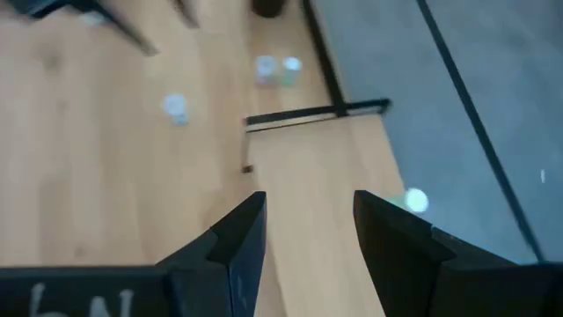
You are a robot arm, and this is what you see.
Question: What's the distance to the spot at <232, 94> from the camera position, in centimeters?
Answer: Approximately 54.7 centimeters

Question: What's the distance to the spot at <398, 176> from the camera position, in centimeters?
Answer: Approximately 39.2 centimeters

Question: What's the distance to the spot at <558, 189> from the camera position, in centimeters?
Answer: Approximately 165.6 centimeters

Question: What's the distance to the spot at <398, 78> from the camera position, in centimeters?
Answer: Approximately 169.3 centimeters

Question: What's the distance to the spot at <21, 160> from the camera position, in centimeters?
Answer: Approximately 45.1 centimeters

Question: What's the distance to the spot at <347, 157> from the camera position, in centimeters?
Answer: Approximately 38.8 centimeters

